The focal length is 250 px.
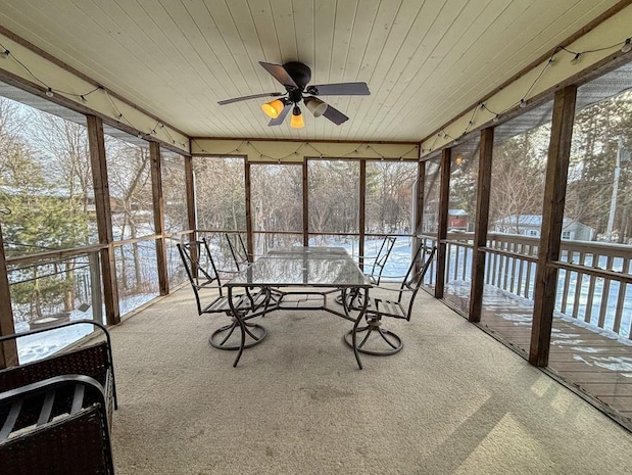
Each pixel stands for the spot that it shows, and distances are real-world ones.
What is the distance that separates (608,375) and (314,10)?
11.7 ft

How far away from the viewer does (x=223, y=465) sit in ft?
4.35

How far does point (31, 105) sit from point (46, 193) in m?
0.74

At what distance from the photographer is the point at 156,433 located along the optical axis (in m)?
1.52

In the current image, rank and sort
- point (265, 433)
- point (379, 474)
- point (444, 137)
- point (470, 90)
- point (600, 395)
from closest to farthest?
point (379, 474), point (265, 433), point (600, 395), point (470, 90), point (444, 137)

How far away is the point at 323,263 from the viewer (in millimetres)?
2865

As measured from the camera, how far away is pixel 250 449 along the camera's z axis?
4.64 feet

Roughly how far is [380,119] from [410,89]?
91 centimetres

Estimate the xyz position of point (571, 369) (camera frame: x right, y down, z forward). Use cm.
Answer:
(221, 114, 221)

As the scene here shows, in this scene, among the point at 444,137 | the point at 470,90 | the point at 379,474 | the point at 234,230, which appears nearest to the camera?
the point at 379,474

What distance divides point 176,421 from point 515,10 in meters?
3.46

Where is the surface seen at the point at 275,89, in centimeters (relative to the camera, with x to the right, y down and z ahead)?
(-46, -164, 283)

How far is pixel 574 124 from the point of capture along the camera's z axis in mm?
2107

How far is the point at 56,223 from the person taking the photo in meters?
2.38

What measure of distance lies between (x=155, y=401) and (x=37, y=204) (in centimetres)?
200

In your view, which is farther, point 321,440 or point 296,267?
point 296,267

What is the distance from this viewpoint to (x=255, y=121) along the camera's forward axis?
3868 millimetres

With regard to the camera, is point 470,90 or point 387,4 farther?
point 470,90

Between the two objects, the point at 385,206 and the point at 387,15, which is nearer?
the point at 387,15

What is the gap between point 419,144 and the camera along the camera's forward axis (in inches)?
190

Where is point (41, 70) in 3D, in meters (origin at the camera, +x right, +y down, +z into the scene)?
(-2.32, -1.40, 2.13)

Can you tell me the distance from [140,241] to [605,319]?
5441 mm

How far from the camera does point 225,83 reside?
105 inches
